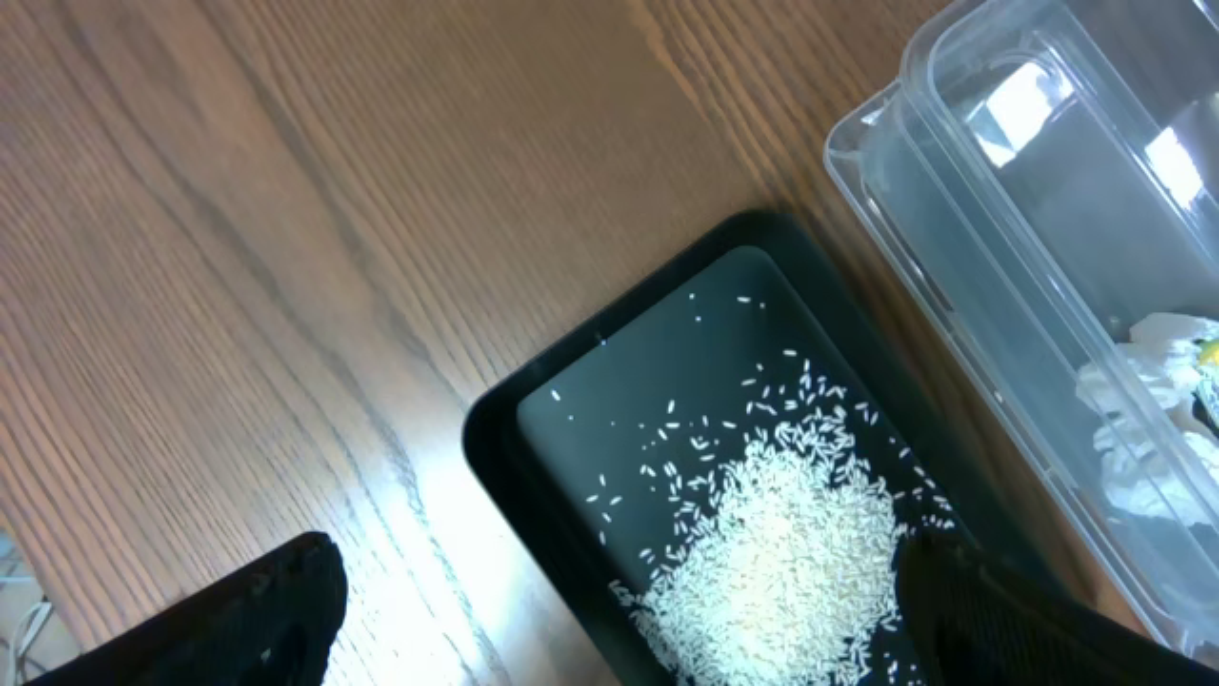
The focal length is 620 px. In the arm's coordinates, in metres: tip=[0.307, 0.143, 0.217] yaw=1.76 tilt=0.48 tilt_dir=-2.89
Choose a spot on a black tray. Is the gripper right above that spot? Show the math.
Black tray: at (564, 425)
Going straight down, the gripper lands at: (626, 421)
Error right in the image ≈ -0.032 m
Error up in the image ≈ -0.003 m
Image right, in the arm's axes = (cos(yaw), sin(yaw)) = (cos(1.76), sin(1.76)) = (-0.188, 0.982)
Image up, in the arm's axes = (-sin(yaw), cos(yaw)) = (-0.982, -0.188)
Move = error right * image right + error up * image up = -0.032 * (-0.188, 0.982) + (-0.003) * (-0.982, -0.188) = (0.009, -0.031) m
New position = tip + move = (0.307, 0.143) + (0.009, -0.031) = (0.316, 0.112) m
Length of the move = sqrt(0.009^2 + (-0.031)^2) = 0.032 m
Lined up (within 0.02 m)? 0.032 >= 0.02, so no
